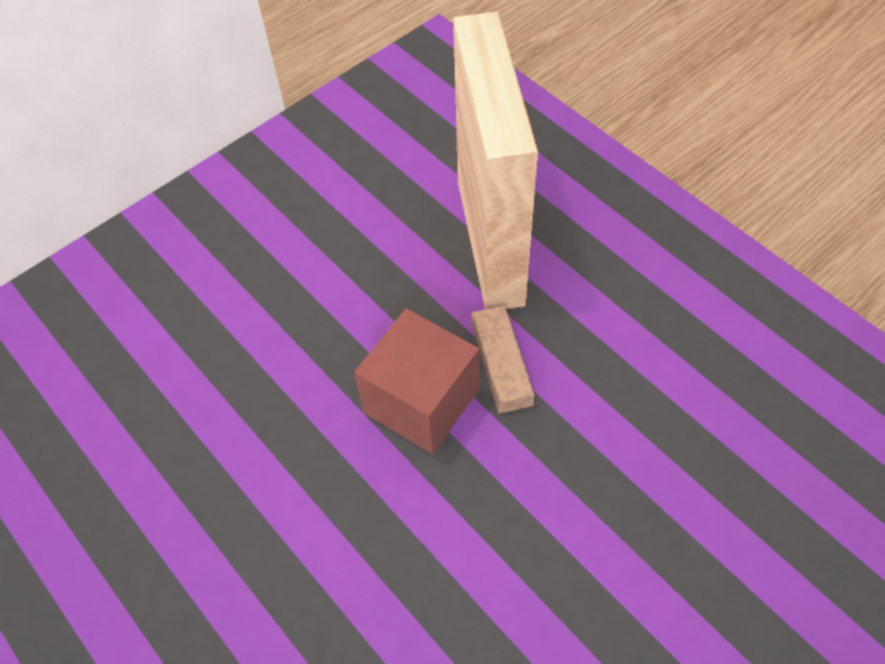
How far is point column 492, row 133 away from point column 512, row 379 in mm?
124
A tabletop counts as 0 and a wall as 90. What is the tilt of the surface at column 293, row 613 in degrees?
0
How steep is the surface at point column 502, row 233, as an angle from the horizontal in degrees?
90
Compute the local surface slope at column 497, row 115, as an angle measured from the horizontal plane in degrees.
0
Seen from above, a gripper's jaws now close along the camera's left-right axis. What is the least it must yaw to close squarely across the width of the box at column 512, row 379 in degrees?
10
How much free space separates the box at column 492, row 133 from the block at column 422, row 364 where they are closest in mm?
42
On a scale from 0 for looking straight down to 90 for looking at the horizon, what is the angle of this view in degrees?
32
